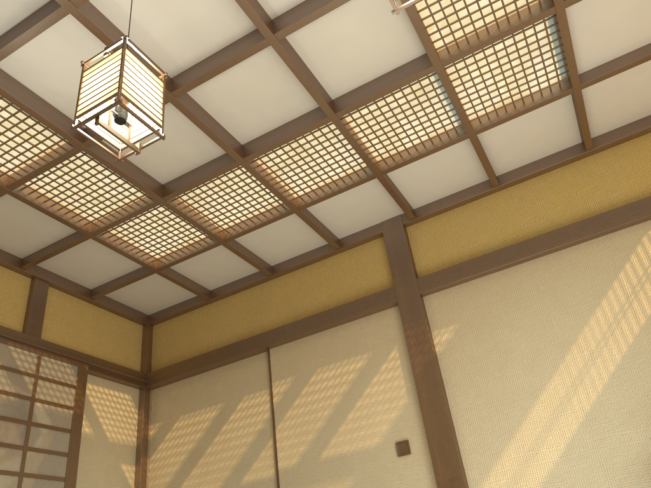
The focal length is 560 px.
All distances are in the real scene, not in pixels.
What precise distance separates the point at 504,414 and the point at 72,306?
3754mm

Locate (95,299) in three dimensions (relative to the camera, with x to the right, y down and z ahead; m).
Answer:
(-2.14, 0.52, 5.25)

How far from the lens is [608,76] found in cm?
363

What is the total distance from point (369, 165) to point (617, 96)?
5.85 feet

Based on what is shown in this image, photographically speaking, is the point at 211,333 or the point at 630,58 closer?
the point at 630,58

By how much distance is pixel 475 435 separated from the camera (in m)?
3.84

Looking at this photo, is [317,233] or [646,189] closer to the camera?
[646,189]

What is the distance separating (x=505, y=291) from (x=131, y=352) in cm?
357

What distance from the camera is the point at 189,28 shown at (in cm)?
311

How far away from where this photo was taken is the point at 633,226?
393 centimetres

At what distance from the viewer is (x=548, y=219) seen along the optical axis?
13.9ft

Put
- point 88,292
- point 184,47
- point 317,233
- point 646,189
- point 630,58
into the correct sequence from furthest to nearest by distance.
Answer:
1. point 88,292
2. point 317,233
3. point 646,189
4. point 630,58
5. point 184,47

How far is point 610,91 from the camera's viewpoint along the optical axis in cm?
388

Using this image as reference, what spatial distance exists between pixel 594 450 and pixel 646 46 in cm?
255

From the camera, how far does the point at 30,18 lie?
114 inches

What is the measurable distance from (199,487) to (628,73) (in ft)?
14.9

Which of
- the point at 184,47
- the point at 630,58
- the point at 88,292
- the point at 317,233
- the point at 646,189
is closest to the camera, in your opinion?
the point at 184,47

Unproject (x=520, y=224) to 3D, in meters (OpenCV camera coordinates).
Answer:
(1.50, -0.15, 4.34)

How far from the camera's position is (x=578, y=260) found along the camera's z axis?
13.2 feet

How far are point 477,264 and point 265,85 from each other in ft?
6.79

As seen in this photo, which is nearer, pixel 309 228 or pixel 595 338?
pixel 595 338

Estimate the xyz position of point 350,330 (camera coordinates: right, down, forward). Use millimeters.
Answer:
(208, 719, 4674)

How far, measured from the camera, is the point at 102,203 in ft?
13.8
